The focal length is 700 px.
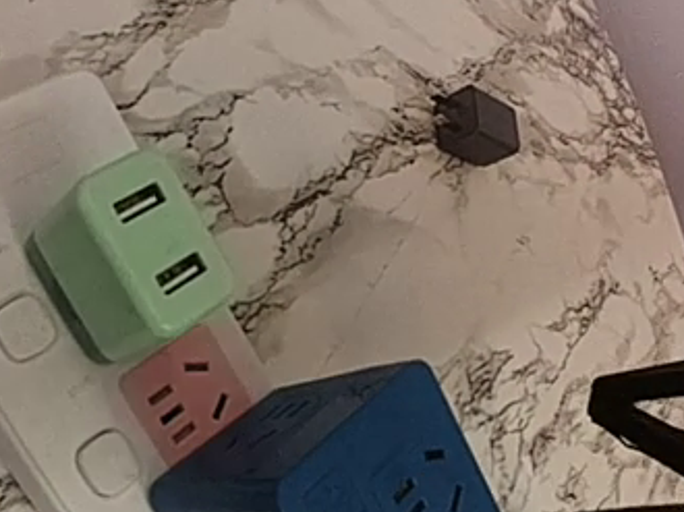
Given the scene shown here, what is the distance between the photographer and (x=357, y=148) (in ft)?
1.01

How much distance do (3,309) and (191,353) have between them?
56 mm

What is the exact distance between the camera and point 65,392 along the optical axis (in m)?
0.17

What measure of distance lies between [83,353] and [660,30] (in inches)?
22.11

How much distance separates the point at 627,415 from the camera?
0.21 metres

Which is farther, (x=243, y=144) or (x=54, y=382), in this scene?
(x=243, y=144)

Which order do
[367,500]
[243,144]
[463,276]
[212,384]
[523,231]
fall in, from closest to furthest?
[367,500] < [212,384] < [243,144] < [463,276] < [523,231]

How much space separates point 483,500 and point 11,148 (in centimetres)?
15.9

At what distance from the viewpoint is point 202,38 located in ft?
0.88

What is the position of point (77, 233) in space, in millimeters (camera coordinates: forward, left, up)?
(143, 57, 6)

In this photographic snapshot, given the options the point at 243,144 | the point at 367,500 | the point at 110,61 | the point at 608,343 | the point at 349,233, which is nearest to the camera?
the point at 367,500

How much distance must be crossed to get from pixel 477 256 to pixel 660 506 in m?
0.21

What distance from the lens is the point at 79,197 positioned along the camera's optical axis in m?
0.14

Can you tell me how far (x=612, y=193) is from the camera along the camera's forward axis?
46.9cm

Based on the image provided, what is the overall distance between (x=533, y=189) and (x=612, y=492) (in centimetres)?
18.5

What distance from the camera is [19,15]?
0.22 metres

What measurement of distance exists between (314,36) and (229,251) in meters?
0.12

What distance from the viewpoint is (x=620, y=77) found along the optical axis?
1.780 feet

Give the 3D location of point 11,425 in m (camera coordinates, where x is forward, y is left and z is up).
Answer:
(0.157, 0.082, -0.041)

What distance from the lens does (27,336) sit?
0.540ft

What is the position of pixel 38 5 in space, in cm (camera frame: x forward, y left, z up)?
(22.4, 10.7, 9.2)

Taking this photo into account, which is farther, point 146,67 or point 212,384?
point 146,67

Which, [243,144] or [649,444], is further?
[243,144]
